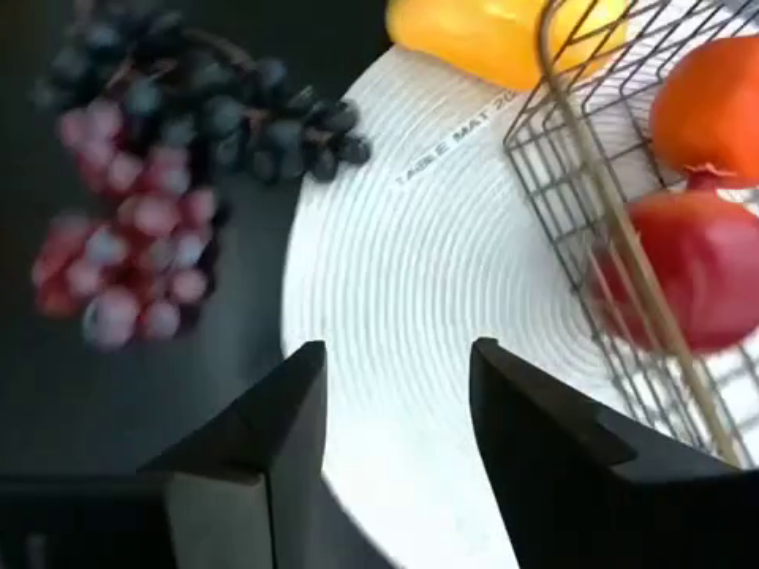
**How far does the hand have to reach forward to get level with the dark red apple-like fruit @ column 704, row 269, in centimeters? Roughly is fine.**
11 centimeters

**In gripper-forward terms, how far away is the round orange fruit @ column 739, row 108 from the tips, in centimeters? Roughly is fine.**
15 centimeters

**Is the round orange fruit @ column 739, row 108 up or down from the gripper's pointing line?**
up

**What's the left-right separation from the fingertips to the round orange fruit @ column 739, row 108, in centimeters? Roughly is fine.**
right 16 centimeters

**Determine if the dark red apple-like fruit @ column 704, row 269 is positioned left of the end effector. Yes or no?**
no

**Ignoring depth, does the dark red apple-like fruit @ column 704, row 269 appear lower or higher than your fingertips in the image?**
higher

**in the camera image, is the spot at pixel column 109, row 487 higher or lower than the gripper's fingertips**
lower

